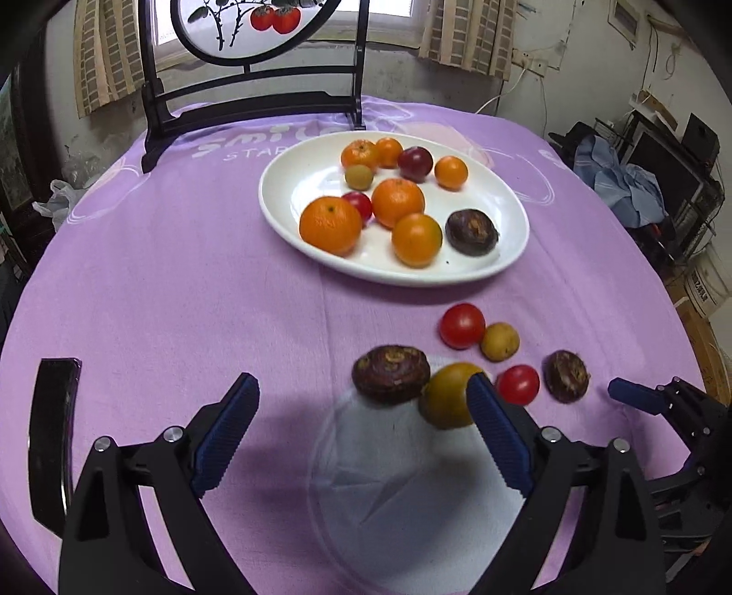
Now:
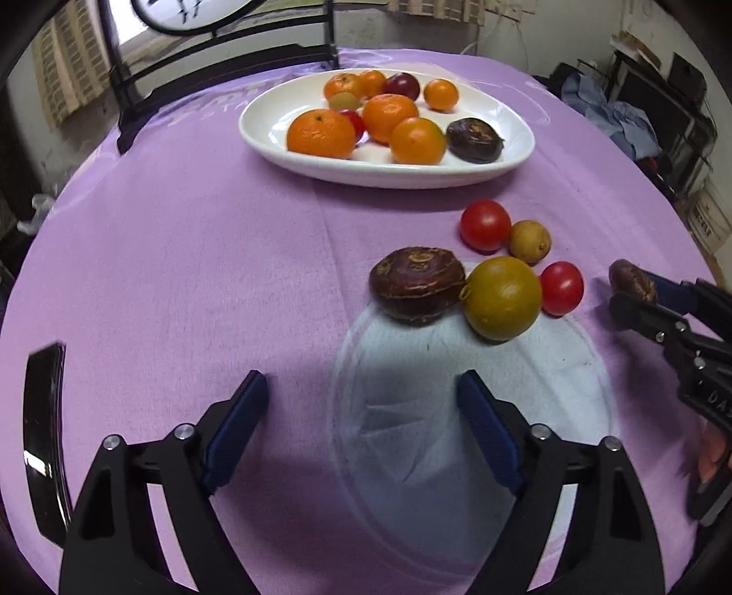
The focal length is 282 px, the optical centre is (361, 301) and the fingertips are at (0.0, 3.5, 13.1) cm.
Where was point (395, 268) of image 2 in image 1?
[372, 365]
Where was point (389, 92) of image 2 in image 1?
[403, 167]
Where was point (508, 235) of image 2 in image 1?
[480, 336]
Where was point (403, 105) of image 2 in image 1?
[410, 194]
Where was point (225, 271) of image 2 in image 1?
[236, 337]
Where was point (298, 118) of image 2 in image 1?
[312, 203]
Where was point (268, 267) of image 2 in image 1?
[273, 341]
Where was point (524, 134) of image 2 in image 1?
[520, 231]
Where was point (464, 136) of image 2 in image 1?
[462, 231]
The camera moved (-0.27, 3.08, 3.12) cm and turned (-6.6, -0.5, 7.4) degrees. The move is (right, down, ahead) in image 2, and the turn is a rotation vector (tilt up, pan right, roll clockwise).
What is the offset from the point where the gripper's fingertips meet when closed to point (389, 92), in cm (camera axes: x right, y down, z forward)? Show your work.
Same point in image 1: (403, 167)
Lens distortion: too large to triangulate
Estimated depth ≈ 23.0 cm
Right of the camera ≈ 2.9 cm
Down from the camera ≈ -21.4 cm
Offset = (right, down, depth) − fingertips = (2.9, -21.4, 23.0) − (0.0, 3.5, 13.1) = (2.9, -24.9, 9.9) cm
Would the fingertips close on that exact spot? no
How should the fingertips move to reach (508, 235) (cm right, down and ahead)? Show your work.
Same point in image 1: (480, 336)
Lens distortion: too large to triangulate
Estimated depth ≈ 14.2 cm
Right of the camera ≈ 8.3 cm
Down from the camera ≈ -3.7 cm
Offset = (right, down, depth) − fingertips = (8.3, -3.7, 14.2) − (0.0, 3.5, 13.1) = (8.3, -7.2, 1.1) cm
Would the fingertips close on that exact spot? no
